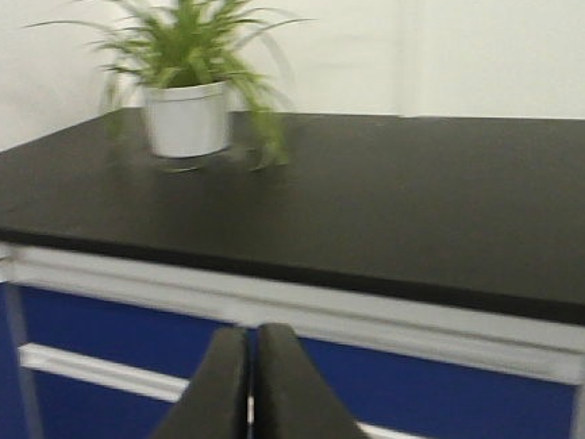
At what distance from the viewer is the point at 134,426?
97.4 cm

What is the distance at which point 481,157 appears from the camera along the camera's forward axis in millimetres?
1056

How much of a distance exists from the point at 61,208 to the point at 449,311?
564 mm

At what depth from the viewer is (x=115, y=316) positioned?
91.1 centimetres

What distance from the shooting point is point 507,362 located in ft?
2.29

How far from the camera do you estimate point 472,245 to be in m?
0.76

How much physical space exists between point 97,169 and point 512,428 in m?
0.75

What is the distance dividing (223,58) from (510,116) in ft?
1.89

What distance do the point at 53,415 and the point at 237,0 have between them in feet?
2.41

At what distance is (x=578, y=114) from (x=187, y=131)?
2.388ft

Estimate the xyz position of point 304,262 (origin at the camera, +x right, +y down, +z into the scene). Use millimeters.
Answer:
(13, 49, 749)

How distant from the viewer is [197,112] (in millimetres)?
1160

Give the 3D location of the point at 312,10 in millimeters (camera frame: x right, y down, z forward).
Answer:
(42, -441, 1397)

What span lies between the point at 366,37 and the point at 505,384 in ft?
2.84

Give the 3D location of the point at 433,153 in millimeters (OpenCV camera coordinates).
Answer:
(225, -107, 1086)

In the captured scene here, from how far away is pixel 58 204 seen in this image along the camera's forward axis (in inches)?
37.94

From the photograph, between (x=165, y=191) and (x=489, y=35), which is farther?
(x=489, y=35)

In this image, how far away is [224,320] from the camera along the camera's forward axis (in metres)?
0.83

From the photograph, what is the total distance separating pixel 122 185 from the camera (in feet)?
3.38

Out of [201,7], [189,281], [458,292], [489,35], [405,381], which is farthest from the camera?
[489,35]

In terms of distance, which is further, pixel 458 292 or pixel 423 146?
pixel 423 146

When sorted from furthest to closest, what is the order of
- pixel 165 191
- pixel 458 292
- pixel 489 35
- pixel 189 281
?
pixel 489 35
pixel 165 191
pixel 189 281
pixel 458 292

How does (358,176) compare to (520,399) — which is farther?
(358,176)
